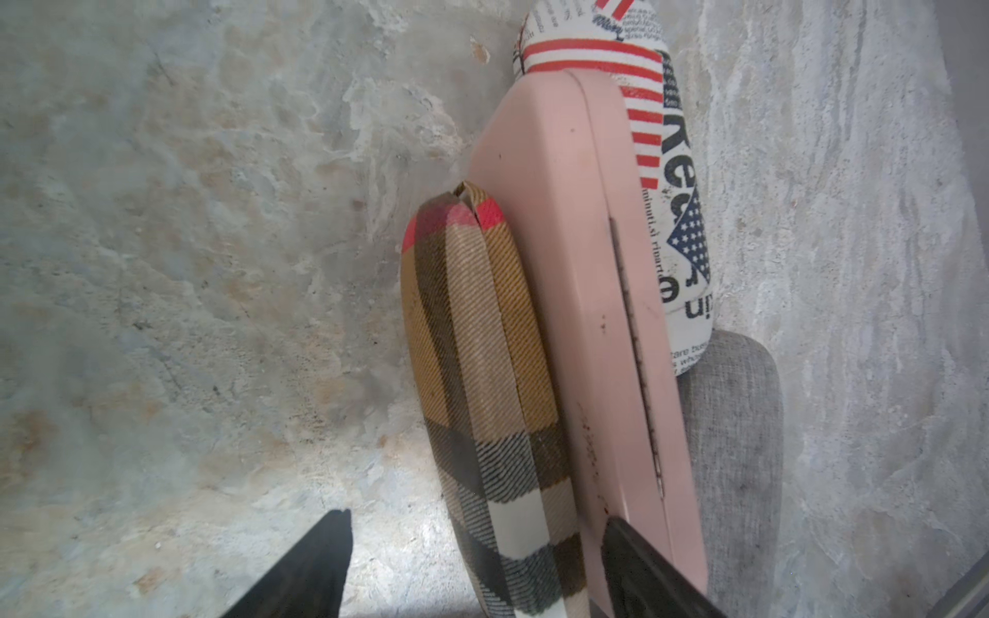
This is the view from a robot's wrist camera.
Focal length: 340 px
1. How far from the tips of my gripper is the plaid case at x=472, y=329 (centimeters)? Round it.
5 cm
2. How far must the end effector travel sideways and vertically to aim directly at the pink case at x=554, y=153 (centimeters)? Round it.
right by 2 cm and up by 8 cm
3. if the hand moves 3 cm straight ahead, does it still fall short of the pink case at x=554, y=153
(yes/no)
yes
